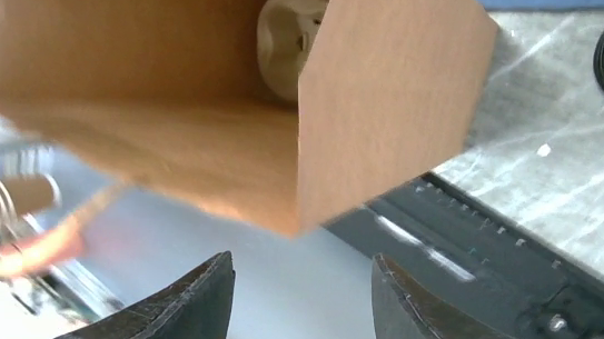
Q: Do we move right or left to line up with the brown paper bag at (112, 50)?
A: left
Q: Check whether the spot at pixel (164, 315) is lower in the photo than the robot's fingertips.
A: yes
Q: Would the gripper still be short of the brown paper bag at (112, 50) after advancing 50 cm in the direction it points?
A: no
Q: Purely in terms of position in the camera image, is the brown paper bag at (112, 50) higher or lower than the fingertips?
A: higher
